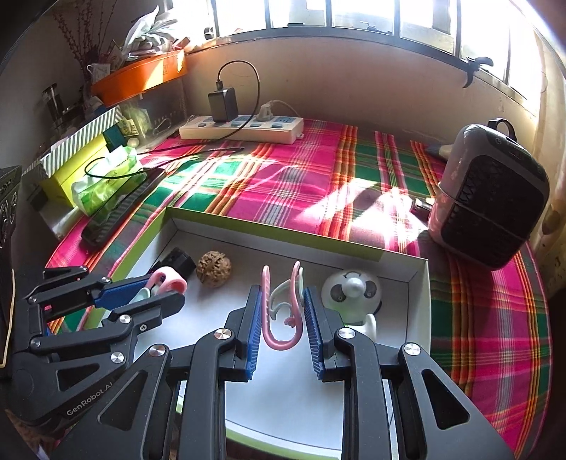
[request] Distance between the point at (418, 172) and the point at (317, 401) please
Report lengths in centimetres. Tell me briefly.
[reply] Somewhere around 32.8 cm.
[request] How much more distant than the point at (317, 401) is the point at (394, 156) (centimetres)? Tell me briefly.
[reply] Estimated 19.6 cm.
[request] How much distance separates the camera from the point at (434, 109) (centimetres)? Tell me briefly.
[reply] Looks like 31.0 cm.
